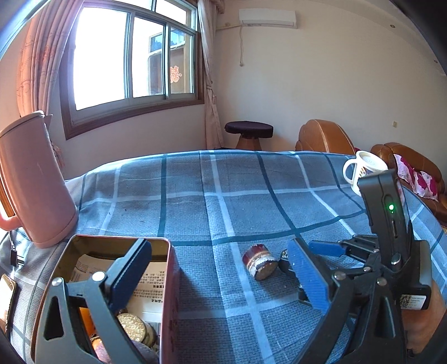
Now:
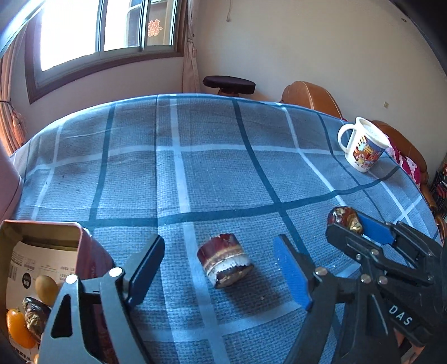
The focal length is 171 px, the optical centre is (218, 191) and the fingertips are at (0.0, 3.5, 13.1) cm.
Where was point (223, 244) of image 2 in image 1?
[259, 249]
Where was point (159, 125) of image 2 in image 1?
[204, 176]
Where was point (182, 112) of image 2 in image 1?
[220, 166]
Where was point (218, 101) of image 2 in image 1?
[246, 156]
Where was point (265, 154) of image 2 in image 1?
[283, 196]
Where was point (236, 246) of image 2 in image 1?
[267, 251]
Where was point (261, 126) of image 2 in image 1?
[279, 173]
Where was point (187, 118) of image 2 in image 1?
[224, 171]
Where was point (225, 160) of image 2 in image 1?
[255, 202]
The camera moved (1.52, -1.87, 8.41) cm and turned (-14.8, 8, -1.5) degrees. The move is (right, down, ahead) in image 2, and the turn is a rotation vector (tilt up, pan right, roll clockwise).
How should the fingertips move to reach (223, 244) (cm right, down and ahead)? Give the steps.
Same point in image 1: (259, 249)
Lens distortion: too large to triangulate
Depth by eye ≈ 11.4 cm
Right of the camera = (x − centre x) × depth / focal length = (223 − 218) × 11.4 / 171 = 0.3 cm
Down from the camera = (y − centre y) × depth / focal length = (244 − 191) × 11.4 / 171 = 3.5 cm
From the fingertips = (right, down, depth) − fingertips = (0.3, 3.5, 11.4) − (0.0, 3.5, 13.1) = (0.3, 0.0, -1.7) cm
Between the fingers? yes
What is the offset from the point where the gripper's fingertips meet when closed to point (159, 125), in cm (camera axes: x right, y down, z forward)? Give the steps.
Same point in image 1: (204, 176)
Lens distortion: too large to triangulate
Depth by eye ≈ 22.5 cm
Right of the camera ≈ -8.6 cm
Down from the camera ≈ -9.7 cm
From the fingertips = (right, down, depth) − fingertips = (-8.6, -9.7, 22.5) − (0.0, 3.5, 13.1) = (-8.6, -13.2, 9.4) cm
Between the fingers? no
